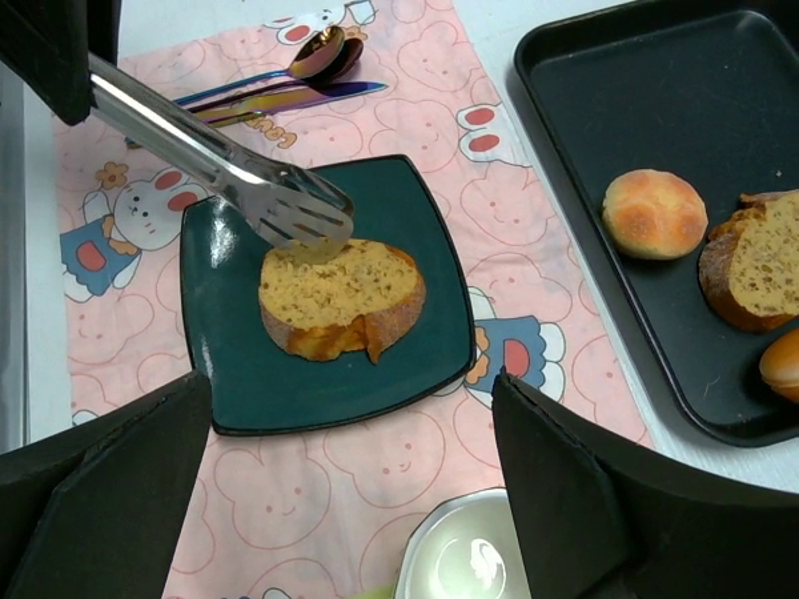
need to line the fingers up with the teal plate seen at (233, 360), which way, left or right? Answer: left
The gripper tips — how far from the pale cup seen at (473, 579), in cm? Digits only. Answer: 10.7
Is the teal plate seen at (233, 360) still farther away than 9 centimeters along the line the tool tip is pointing? (Y/N) Answer: Y.
